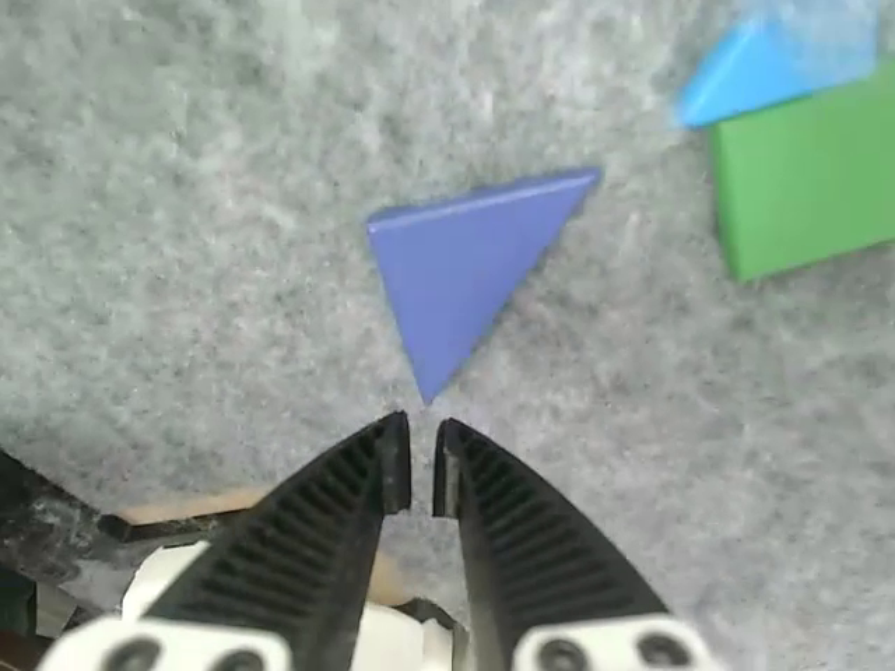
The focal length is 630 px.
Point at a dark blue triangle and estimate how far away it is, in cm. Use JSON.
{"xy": [469, 257], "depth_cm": 13.2}
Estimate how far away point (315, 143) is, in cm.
12.9
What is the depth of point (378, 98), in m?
0.125
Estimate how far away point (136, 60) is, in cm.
12.3
